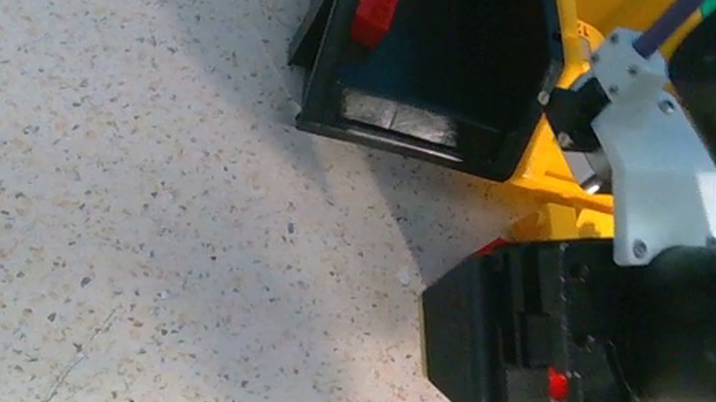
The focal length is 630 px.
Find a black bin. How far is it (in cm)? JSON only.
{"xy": [432, 16], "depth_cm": 39.2}
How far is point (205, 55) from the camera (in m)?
0.31
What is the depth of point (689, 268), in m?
0.19
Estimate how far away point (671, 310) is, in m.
0.19
